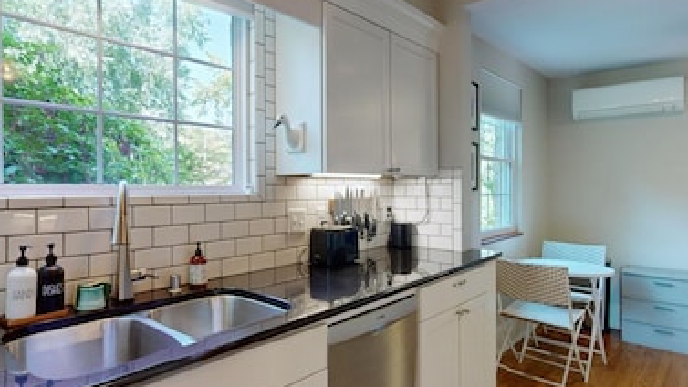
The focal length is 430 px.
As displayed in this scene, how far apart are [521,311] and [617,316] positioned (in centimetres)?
158

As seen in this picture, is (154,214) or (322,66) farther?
(322,66)

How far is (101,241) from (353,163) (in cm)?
111

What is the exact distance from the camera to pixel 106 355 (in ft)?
4.05

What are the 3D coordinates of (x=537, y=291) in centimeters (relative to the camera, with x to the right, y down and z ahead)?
(119, 61, 291)

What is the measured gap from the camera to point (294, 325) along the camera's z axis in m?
1.25

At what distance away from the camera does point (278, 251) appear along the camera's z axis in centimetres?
202

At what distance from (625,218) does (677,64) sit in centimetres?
137

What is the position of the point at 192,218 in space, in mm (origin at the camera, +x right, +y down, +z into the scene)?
(-612, 97, 1659)

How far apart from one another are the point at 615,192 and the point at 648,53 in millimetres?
1230

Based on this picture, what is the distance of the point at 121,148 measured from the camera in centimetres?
155

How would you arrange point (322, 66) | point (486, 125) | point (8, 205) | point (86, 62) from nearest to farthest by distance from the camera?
point (8, 205) → point (86, 62) → point (322, 66) → point (486, 125)

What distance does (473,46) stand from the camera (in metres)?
3.16

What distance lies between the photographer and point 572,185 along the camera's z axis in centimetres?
449

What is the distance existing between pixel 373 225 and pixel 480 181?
1047 millimetres

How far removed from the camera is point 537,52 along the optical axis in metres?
3.67

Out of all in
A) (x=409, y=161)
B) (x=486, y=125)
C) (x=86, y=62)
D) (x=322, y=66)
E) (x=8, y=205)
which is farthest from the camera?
(x=486, y=125)

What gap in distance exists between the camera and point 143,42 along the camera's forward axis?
161 cm

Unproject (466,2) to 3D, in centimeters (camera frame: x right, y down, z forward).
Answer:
(69, -112, 260)

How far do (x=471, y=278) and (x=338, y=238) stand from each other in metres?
0.72

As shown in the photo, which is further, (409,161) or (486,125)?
(486,125)

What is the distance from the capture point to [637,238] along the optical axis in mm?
4215
